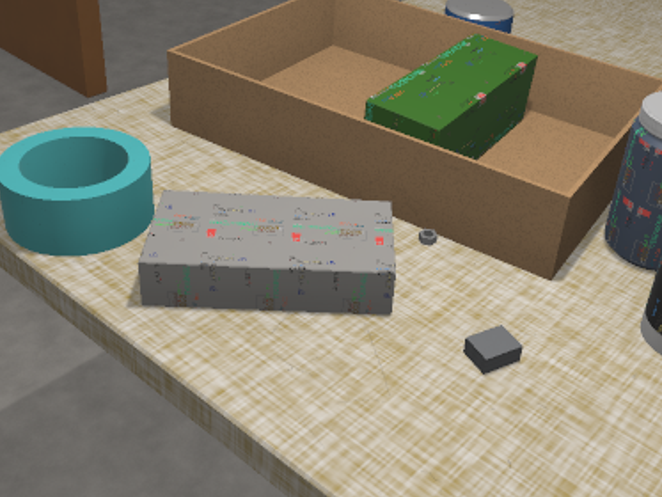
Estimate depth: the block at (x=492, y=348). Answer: Approx. 55.4 centimeters
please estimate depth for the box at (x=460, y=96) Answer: Approx. 71.5 centimeters
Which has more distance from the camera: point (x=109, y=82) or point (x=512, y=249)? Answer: Point (x=109, y=82)
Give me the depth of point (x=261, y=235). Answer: Approx. 60.3 centimeters
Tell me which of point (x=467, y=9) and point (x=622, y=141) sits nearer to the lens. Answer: Point (x=622, y=141)
